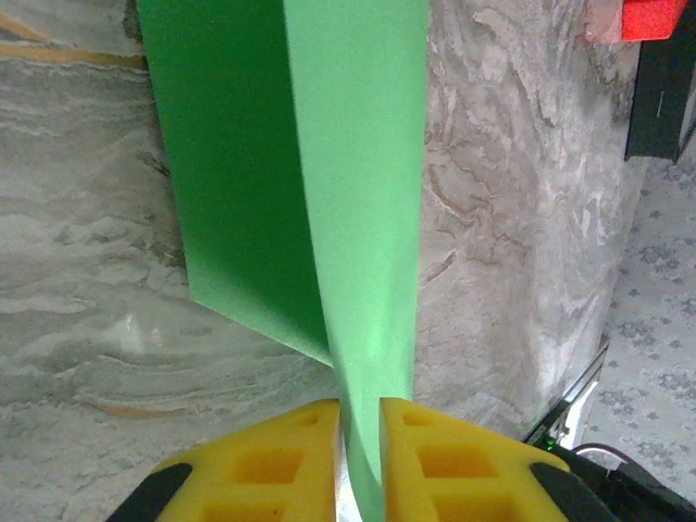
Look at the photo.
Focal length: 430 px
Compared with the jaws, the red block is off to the right.
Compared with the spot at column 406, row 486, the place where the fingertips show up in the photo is higher.
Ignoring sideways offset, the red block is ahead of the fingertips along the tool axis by 10.6 inches.
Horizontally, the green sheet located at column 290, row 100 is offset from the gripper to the left.
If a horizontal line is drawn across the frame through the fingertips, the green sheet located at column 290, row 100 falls above it.
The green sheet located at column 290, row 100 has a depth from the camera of 2.7 inches.
